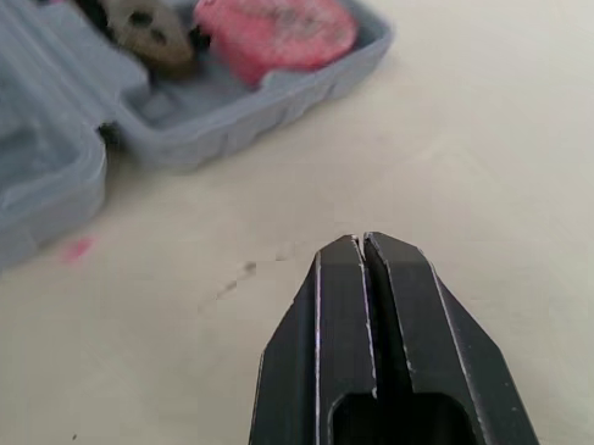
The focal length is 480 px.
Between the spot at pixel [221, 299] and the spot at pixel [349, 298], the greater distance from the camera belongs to the spot at pixel [221, 299].
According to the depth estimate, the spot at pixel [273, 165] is 175 mm from the camera.
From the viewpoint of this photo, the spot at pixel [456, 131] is 201 mm away.
